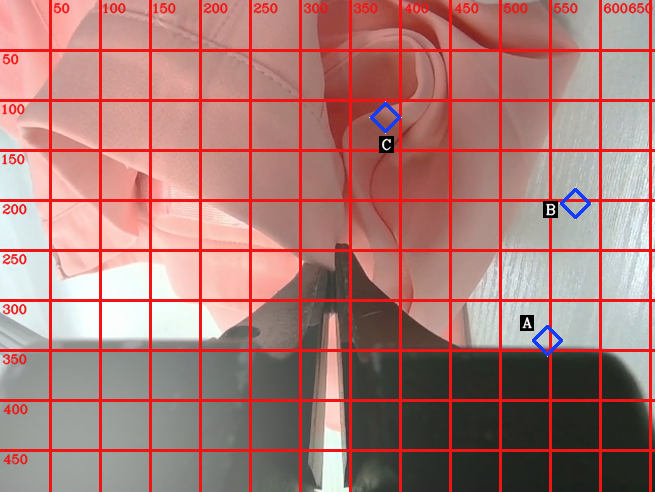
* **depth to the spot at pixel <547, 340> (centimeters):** 16
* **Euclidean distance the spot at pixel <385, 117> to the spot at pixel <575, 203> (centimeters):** 8
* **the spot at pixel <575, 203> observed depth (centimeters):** 14
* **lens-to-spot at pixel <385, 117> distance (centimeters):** 16
